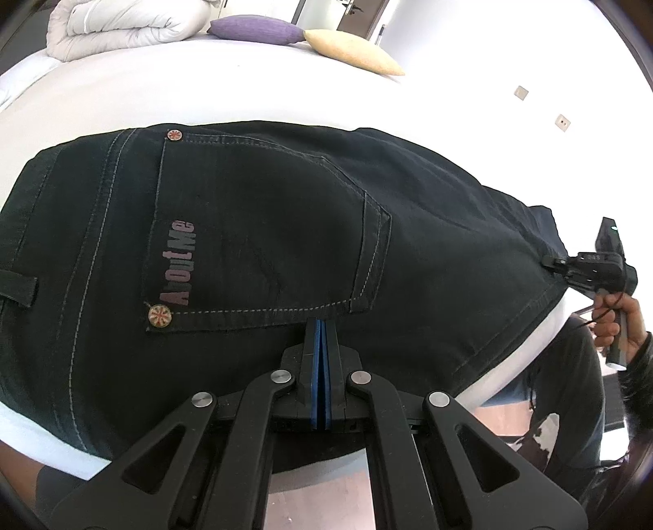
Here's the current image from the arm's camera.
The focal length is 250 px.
Question: I want to know how far point column 378, row 448 is from the camera. Measure in cm.
Answer: I'd estimate 5.0 cm.

Question: Could you estimate how far point column 387, row 80 is from the camera in cm?
Answer: 82.0 cm from the camera.

Question: distance point column 378, row 448 and point column 387, row 80
Measure in cm.
Answer: About 115.4 cm, straight-line.

Question: Estimate the camera's range to point column 295, row 57. Measure in cm.
Answer: Looks like 62.8 cm.

